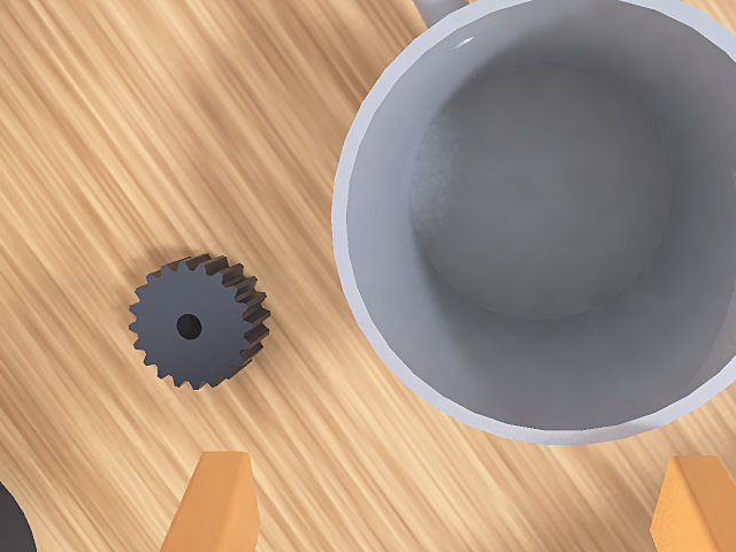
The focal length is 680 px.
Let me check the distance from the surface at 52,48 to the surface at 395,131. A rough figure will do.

0.15 metres

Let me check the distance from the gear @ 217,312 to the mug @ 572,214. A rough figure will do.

0.12 metres

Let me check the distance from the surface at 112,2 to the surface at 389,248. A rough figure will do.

0.14 metres

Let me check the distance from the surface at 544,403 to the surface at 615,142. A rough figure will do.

0.10 metres

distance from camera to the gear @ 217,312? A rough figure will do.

0.23 metres

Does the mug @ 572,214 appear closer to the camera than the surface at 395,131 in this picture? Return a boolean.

false

